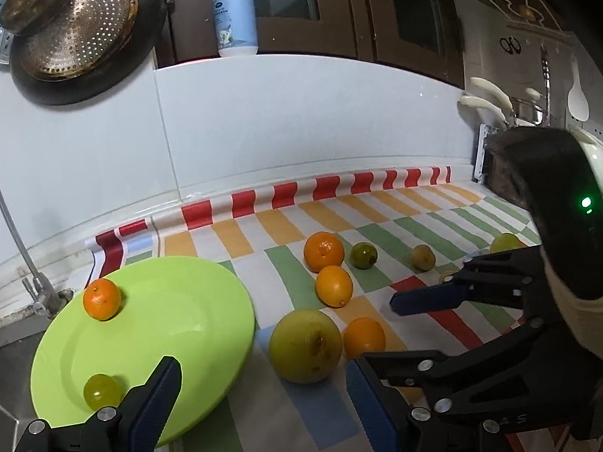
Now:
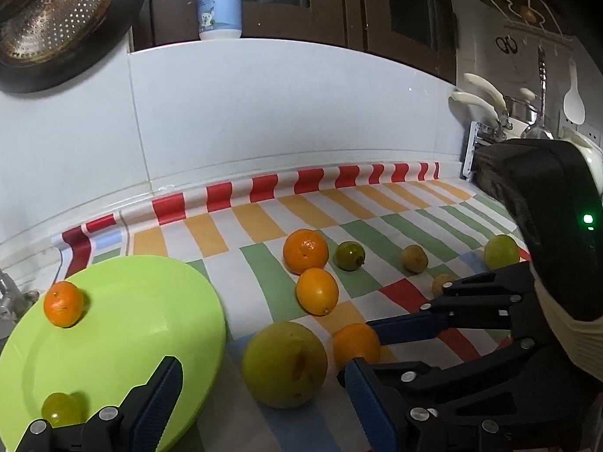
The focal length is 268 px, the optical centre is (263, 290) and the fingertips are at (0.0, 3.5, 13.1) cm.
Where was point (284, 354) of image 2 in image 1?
[304, 334]
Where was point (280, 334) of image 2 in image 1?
[301, 318]
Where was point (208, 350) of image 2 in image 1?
[239, 337]
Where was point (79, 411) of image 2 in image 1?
[119, 391]
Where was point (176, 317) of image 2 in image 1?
[208, 309]
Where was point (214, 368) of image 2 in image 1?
[244, 353]
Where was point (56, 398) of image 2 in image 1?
[98, 379]
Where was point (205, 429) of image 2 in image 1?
[235, 403]
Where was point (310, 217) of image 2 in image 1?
[328, 222]
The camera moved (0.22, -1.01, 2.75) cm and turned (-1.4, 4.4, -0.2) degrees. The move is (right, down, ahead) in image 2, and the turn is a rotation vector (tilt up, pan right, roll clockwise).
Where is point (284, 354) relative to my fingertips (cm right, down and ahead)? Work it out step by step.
Same point in image 1: (304, 334)
Lens distortion: small
Corrected for the turn = (304, 334) rotated by (1.4, -4.4, 0.2) degrees = (283, 327)
Disparity in y = 327 − 354 = -27 px
Pixels from centre = 327 − 290 = 37 px
Depth = (focal length × move down − pixels from centre × move ahead) ÷ disparity = (268 × (-1.01) − 37 × 2.75) ÷ (-27) = (-270.68 − 101.75) ÷ (-27) = -372.43 ÷ (-27) = 13.8 cm
Right of the camera = (x − centre x) × depth ÷ focal length = (284 − 263) × 13.8 ÷ 268 = 1.1 cm
Down from the camera = (y − centre y) × depth ÷ focal length = (354 − 290) × 13.8 ÷ 268 = 3.3 cm
Offset = (right, down, depth) − fingertips = (1.1, 3.3, 13.8) − (0.0, 3.5, 13.1) = (1.1, -0.2, 0.7) cm
Between the fingers? maybe
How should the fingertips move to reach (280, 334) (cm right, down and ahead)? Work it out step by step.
Same point in image 1: (301, 318)
Lens distortion: small
Corrected for the turn = (301, 318) rotated by (1.4, -4.4, 0.2) degrees = (280, 311)
Disparity in y = 311 − 334 = -23 px
Pixels from centre = 311 − 290 = 21 px
Depth = (focal length × move down − pixels from centre × move ahead) ÷ disparity = (268 × (-1.01) − 21 × 2.75) ÷ (-23) = (-270.68 − 57.75) ÷ (-23) = -328.43 ÷ (-23) = 14.3 cm
Right of the camera = (x − centre x) × depth ÷ focal length = (280 − 263) × 14.3 ÷ 268 = 0.9 cm
Down from the camera = (y − centre y) × depth ÷ focal length = (334 − 290) × 14.3 ÷ 268 = 2.3 cm
Offset = (right, down, depth) − fingertips = (0.9, 2.3, 14.3) − (0.0, 3.5, 13.1) = (0.9, -1.2, 1.2) cm
Between the fingers? maybe
